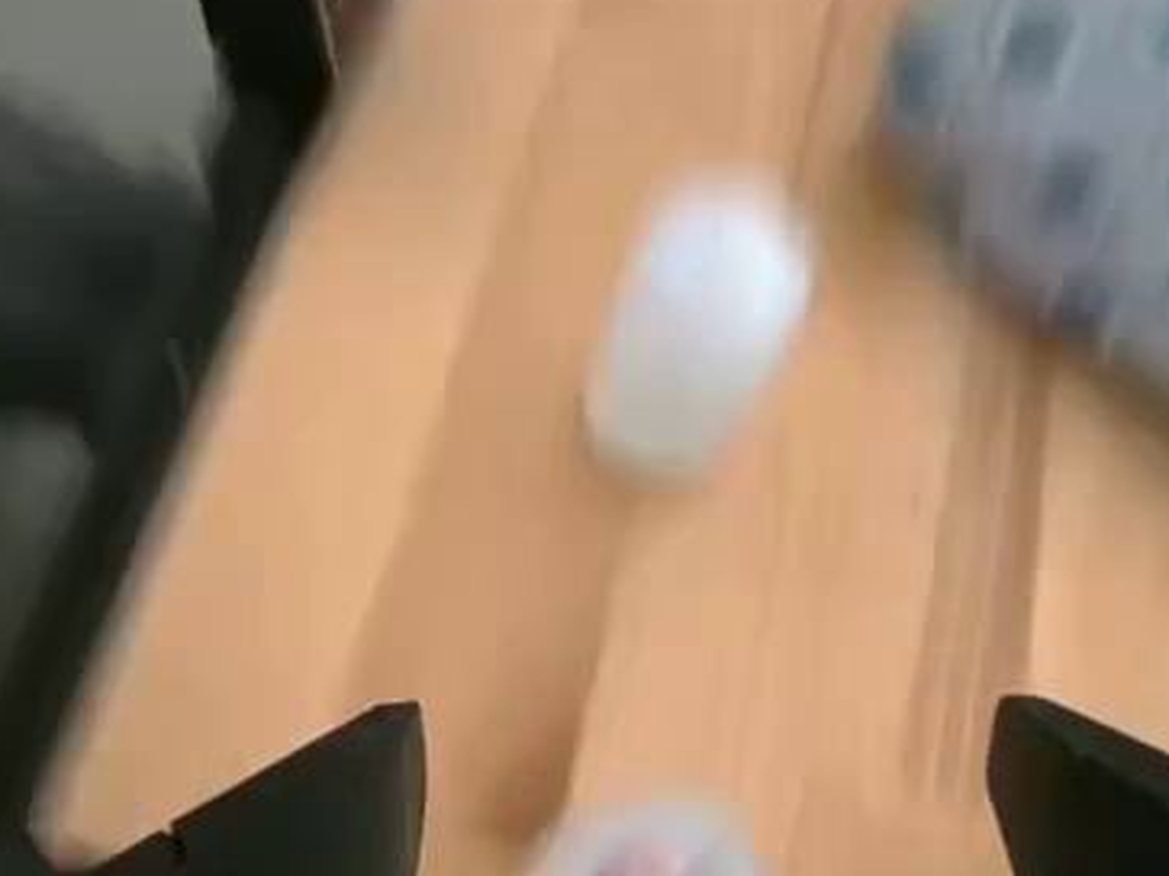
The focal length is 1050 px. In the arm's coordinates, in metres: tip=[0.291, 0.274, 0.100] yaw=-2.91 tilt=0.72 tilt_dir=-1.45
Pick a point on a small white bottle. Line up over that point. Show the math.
Small white bottle: pixel (716, 294)
Going straight down, the gripper lands at: (605, 837)
Gap right in the image ≈ 0.013 m
Gap up in the image ≈ 0.085 m
Image right, in the arm's axes = (cos(yaw), sin(yaw)) = (cos(-2.91), sin(-2.91)) = (-0.973, -0.230)
Image up, in the arm's axes = (-sin(yaw), cos(yaw)) = (0.230, -0.973)
Move = gap right * image right + gap up * image up = 0.013 * (-0.973, -0.230) + 0.085 * (0.230, -0.973) = (0.007, -0.086) m
New position = tip + move = (0.291, 0.274) + (0.007, -0.086) = (0.298, 0.188) m
Distance to move = sqrt(0.007^2 + (-0.086)^2) = 0.086 m
Already lined up (within 0.02 m)? 0.086 >= 0.02, so no
